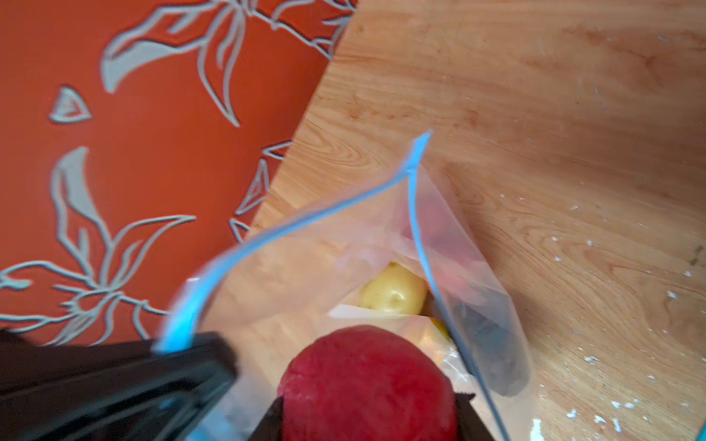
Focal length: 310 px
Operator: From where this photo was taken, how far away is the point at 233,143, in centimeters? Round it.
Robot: approx. 55 cm
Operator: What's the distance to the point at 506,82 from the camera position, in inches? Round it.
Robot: approx. 14 in
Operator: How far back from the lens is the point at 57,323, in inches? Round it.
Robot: approx. 19 in
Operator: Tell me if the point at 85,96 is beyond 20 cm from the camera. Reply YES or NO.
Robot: YES
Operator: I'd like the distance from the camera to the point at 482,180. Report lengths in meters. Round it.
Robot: approx. 0.34 m
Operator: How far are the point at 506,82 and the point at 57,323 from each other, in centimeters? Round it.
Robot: approx. 68 cm
